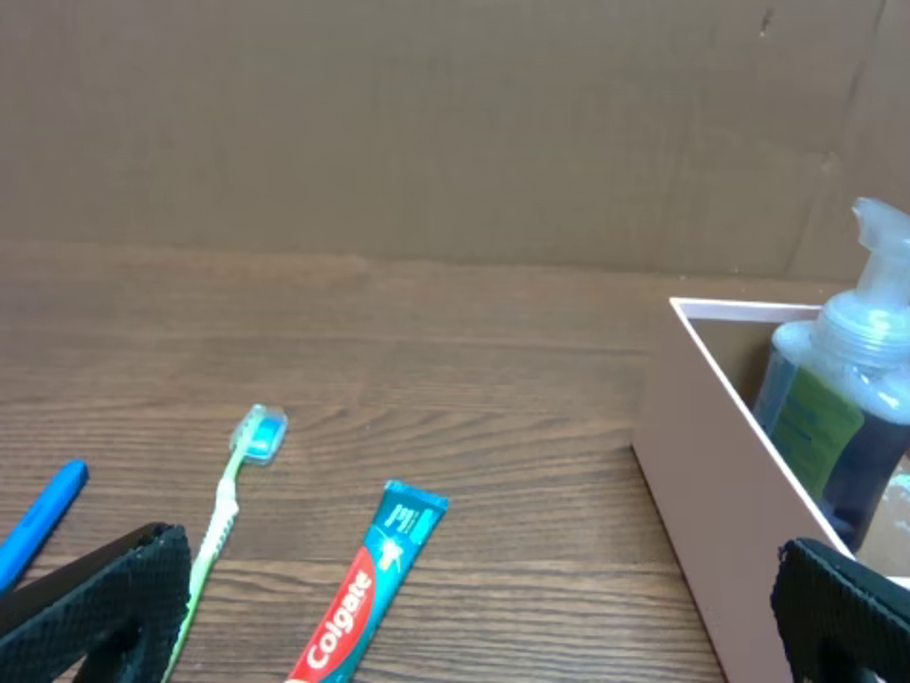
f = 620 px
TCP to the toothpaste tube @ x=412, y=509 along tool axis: 17.5 cm
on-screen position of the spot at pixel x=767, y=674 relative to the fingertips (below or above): below
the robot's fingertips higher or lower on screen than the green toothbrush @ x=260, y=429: lower
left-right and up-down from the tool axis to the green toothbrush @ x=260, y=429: left: 12.8 cm and down: 13.1 cm
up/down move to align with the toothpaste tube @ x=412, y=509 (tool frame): down: 14.2 cm
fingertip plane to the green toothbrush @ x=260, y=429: 22.9 cm
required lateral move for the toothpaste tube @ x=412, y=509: left
